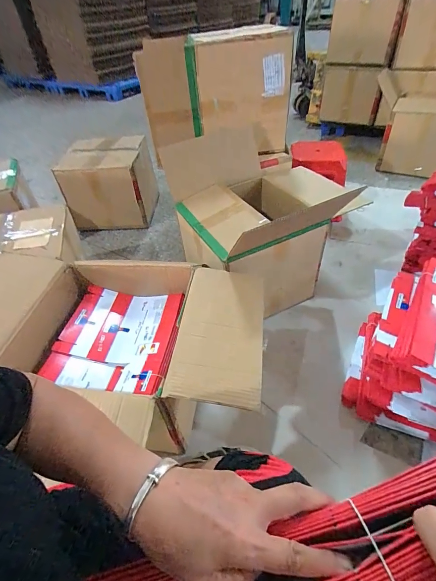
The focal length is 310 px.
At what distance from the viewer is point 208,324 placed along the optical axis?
0.741m

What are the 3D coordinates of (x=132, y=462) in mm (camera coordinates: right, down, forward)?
(-70, 141, 250)

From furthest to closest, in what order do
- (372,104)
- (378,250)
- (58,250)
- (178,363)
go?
1. (372,104)
2. (378,250)
3. (58,250)
4. (178,363)

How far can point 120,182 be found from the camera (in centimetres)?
153.0

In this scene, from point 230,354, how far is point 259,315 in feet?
0.472

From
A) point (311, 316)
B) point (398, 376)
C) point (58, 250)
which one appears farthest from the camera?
point (311, 316)

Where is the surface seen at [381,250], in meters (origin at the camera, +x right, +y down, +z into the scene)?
(0.759, -0.185, 1.416)

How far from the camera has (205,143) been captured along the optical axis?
1.169 m

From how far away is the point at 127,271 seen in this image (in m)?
0.903

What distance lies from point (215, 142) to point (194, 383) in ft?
3.194

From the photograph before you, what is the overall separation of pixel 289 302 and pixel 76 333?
717 mm

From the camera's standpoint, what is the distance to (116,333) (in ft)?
2.802

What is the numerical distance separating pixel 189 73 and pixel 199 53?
0.108 m

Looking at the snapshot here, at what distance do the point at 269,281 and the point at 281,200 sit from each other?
1.286ft

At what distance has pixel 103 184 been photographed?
5.108 feet

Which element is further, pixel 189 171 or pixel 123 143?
pixel 123 143

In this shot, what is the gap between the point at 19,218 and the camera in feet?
3.825

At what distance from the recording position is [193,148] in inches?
45.46

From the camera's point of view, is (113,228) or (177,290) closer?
(177,290)

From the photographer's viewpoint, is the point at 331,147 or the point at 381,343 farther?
the point at 331,147

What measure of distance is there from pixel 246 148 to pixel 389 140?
1.342 meters

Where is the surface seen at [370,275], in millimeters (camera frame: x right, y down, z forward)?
(636, -63, 1277)

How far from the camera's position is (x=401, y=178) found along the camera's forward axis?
6.588 ft
